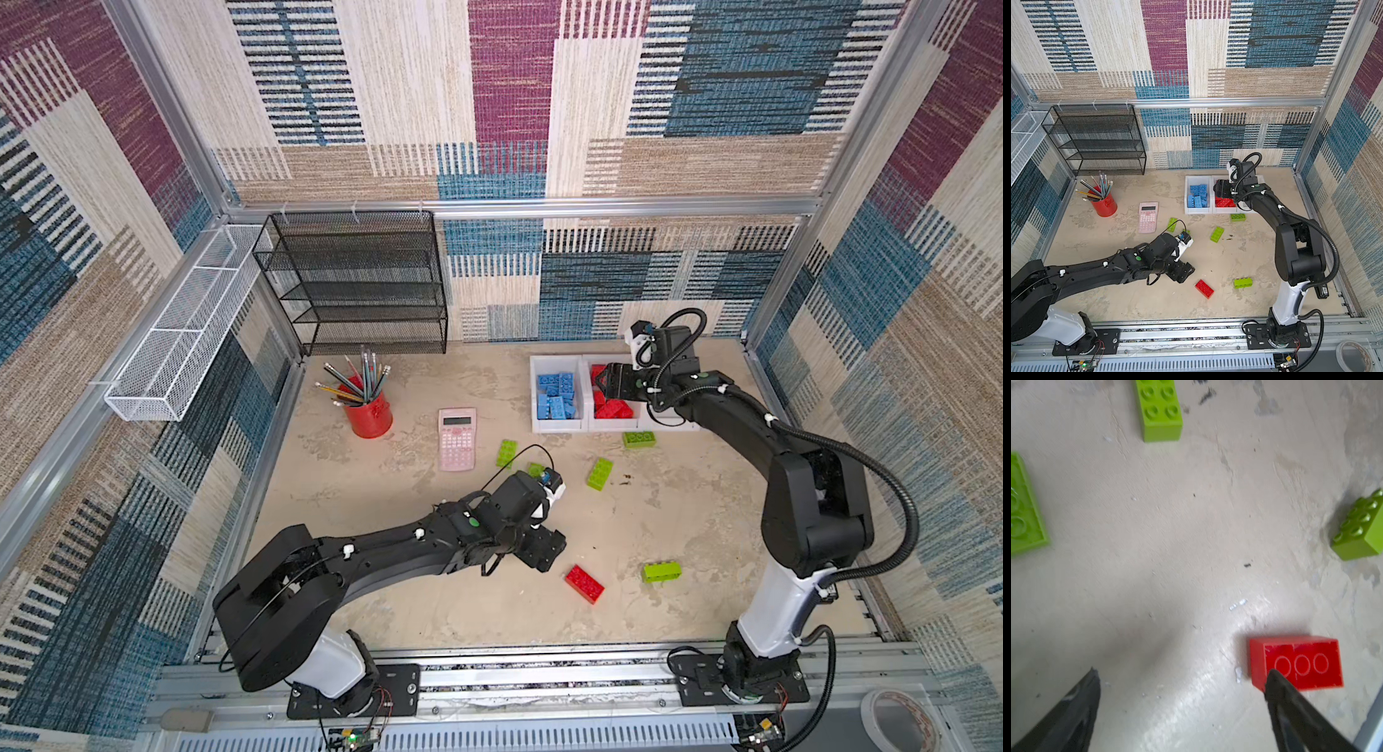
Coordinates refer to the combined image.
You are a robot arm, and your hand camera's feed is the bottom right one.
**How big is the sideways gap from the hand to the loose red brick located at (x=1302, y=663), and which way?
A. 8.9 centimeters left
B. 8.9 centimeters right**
B.

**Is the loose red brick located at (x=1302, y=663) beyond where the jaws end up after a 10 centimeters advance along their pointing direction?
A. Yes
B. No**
B.

